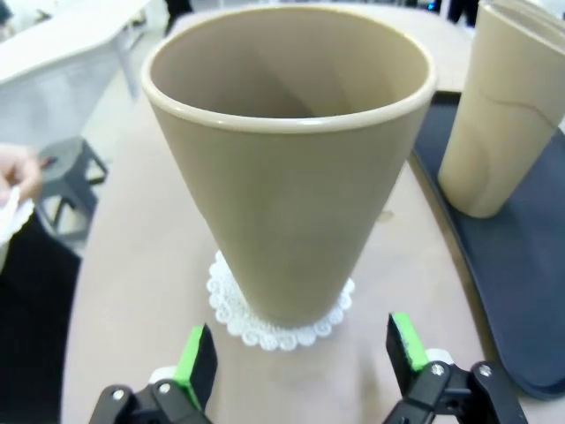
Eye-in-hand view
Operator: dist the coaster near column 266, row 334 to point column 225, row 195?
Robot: 5.2 inches
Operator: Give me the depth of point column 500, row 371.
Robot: 3.2 inches
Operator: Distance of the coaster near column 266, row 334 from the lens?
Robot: 7.5 inches
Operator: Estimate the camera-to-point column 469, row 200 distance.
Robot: 8.8 inches
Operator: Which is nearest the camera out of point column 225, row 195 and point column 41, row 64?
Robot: point column 225, row 195
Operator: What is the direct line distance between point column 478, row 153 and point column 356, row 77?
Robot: 5.1 inches
